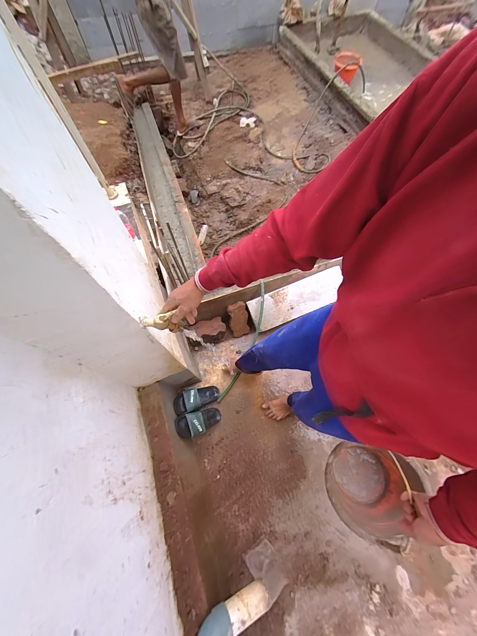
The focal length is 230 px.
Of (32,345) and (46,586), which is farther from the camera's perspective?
(32,345)

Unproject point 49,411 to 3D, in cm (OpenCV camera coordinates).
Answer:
(-41.7, 20.7, 50.0)

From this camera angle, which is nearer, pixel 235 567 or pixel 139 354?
pixel 139 354

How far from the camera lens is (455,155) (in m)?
0.174

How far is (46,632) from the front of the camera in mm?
348

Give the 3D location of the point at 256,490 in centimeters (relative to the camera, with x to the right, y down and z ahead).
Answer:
(8.8, 83.7, 110.2)

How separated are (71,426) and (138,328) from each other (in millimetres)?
279

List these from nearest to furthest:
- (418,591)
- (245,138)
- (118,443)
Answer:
(118,443) → (418,591) → (245,138)

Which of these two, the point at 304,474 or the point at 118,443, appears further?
the point at 304,474

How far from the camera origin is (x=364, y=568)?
958mm

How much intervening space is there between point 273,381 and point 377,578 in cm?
88.8

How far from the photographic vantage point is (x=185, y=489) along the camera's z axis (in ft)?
2.897

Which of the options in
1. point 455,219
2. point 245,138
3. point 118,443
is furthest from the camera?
point 245,138

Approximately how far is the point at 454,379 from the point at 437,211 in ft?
0.487

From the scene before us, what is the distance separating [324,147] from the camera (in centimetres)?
202.9

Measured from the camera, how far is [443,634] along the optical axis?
875 millimetres

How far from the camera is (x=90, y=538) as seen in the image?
0.487 metres

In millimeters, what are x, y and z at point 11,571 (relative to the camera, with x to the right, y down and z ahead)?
(-331, 371, 331)

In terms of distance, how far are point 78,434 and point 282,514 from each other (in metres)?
0.980

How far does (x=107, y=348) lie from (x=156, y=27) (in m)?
2.088

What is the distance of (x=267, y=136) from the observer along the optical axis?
2194 mm

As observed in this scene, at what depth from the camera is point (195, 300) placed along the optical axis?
526 mm

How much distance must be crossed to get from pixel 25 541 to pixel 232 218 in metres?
1.996
